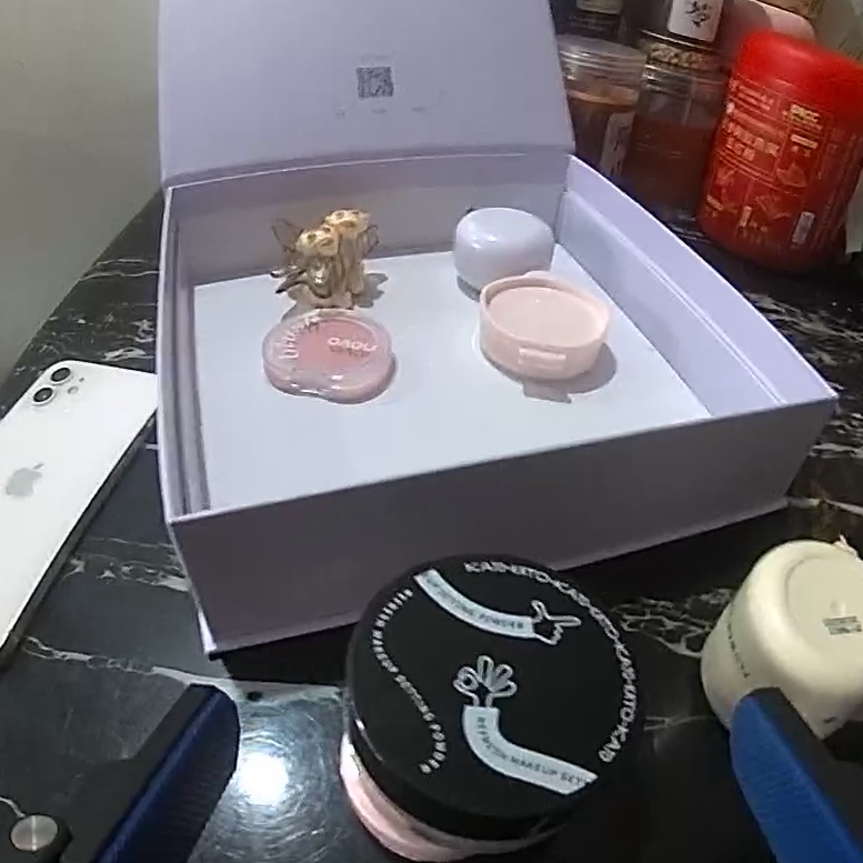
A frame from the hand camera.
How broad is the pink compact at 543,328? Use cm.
The true width of the pink compact at 543,328 is 5.6 centimetres.

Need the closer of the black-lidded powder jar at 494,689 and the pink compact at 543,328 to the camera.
Between the pink compact at 543,328 and the black-lidded powder jar at 494,689, the nearer to the camera turns out to be the black-lidded powder jar.

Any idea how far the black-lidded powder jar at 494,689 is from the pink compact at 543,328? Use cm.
Straight-line distance, the black-lidded powder jar at 494,689 to the pink compact at 543,328: 18.4 centimetres.

